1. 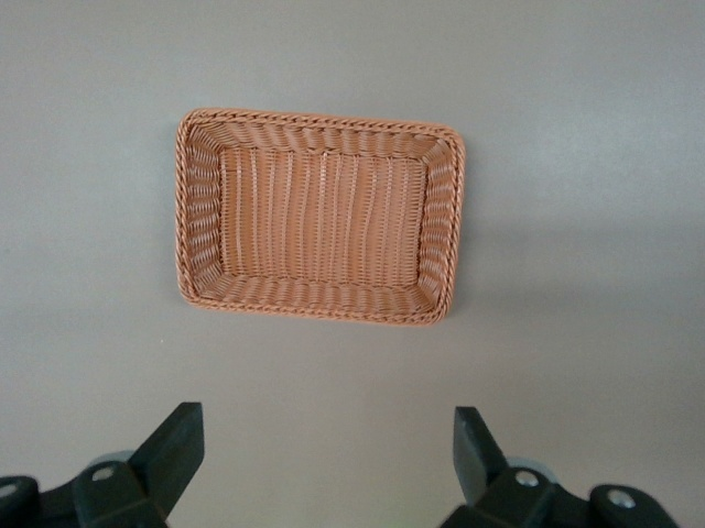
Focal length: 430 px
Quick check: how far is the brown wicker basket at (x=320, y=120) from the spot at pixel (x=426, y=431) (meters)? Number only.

0.456

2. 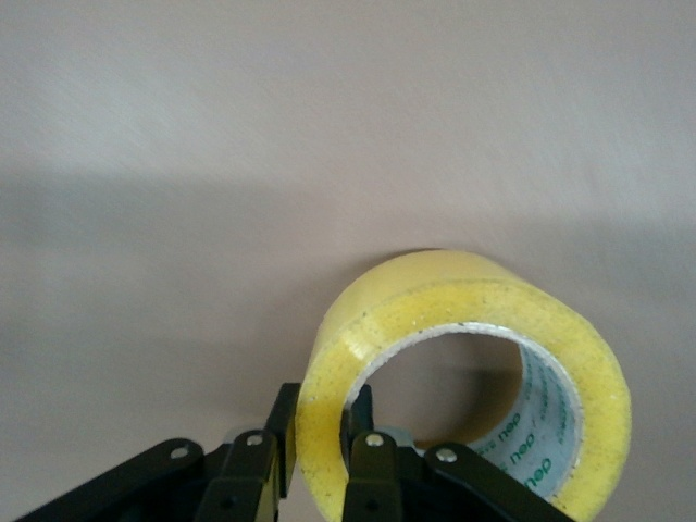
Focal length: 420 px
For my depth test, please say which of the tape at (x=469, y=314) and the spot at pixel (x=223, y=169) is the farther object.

spot at pixel (x=223, y=169)

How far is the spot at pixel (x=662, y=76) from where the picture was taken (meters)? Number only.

0.165

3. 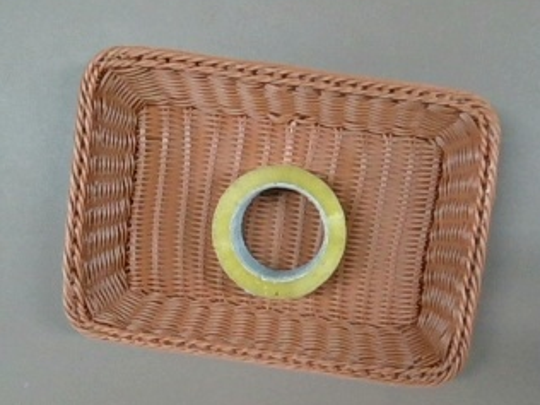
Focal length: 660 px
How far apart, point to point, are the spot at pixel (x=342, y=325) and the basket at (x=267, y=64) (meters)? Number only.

0.240

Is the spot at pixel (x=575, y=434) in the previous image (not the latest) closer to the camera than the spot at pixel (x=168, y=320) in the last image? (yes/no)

Yes.

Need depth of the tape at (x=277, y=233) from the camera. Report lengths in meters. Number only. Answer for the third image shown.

0.608

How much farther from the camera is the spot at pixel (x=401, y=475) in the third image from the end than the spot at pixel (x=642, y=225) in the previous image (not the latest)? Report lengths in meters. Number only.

0.461

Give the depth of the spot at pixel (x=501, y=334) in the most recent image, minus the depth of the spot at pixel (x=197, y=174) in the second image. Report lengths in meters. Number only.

0.415

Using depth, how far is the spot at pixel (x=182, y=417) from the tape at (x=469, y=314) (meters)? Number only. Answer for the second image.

0.147

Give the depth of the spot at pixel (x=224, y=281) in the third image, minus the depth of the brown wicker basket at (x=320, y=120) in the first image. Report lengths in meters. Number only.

0.112

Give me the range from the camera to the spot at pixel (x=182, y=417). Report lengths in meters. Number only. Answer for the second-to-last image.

0.197

